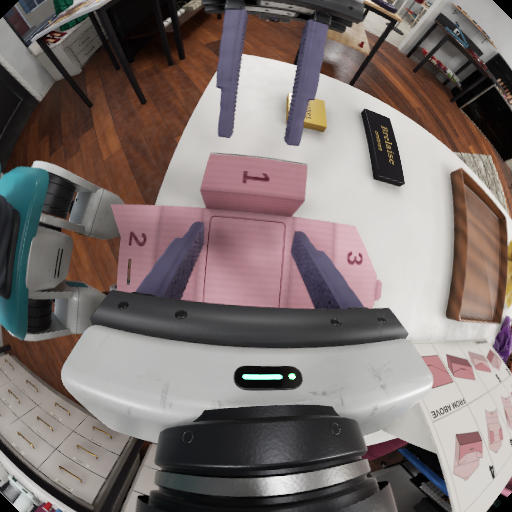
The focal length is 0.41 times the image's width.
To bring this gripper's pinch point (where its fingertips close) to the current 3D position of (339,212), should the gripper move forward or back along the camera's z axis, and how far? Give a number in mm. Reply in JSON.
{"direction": "forward", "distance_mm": 40}

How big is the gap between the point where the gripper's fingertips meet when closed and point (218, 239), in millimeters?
40

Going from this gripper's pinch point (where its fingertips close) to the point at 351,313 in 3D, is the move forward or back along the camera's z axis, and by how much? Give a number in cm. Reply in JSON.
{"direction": "back", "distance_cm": 12.6}

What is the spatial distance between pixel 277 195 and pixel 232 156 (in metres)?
0.059

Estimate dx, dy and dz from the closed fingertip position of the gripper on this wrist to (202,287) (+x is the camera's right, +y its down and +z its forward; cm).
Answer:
(-5.2, 5.3, 1.7)

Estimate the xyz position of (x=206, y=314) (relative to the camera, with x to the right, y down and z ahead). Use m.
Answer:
(-0.018, 0.021, 0.072)

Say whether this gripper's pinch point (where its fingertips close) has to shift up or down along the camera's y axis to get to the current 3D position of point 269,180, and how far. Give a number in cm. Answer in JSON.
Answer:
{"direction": "up", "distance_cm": 4.4}

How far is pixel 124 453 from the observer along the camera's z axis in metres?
0.684

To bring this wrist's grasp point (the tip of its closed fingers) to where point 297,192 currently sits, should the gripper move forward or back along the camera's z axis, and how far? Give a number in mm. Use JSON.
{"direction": "back", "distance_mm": 29}

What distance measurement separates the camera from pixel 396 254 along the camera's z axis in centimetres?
25.4

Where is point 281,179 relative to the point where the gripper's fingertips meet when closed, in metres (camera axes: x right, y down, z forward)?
(0.028, -0.044, -0.043)

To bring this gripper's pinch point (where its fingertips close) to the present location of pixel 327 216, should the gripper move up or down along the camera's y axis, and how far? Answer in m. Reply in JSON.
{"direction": "up", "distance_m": 0.030}

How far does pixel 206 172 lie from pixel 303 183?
0.081 meters

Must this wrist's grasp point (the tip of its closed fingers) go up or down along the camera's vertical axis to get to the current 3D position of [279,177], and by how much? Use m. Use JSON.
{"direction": "up", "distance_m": 0.045}

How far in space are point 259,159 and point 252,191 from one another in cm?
4.0

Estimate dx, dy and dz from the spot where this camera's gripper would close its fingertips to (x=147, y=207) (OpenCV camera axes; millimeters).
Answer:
(-122, -39, 15)

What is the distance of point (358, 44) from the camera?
0.848 m

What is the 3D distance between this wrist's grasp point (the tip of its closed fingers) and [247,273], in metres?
0.044

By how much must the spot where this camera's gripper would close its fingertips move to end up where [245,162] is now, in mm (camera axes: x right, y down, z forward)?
(-1, -52, -59)

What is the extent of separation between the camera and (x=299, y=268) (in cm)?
17.9
